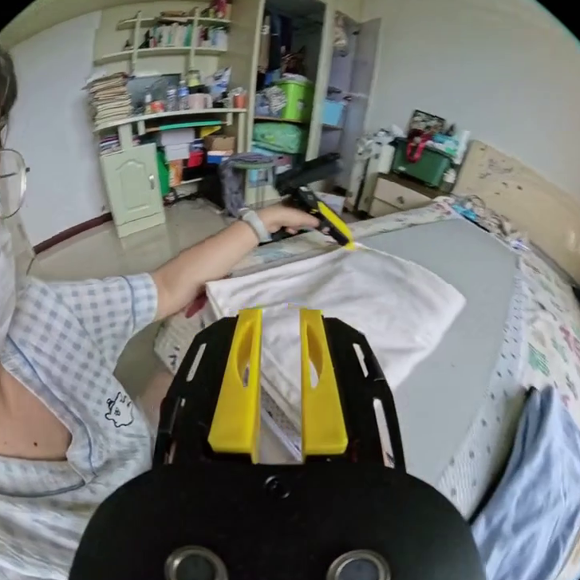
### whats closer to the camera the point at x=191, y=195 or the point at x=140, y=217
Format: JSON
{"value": "point at x=140, y=217"}

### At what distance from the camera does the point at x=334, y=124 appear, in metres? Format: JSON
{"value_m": 2.60}

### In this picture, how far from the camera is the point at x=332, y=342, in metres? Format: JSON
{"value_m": 0.09}

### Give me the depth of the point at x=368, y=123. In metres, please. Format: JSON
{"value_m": 2.32}

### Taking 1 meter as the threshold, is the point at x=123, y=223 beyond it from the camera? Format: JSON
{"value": true}

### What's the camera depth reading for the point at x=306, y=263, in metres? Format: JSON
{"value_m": 0.50}

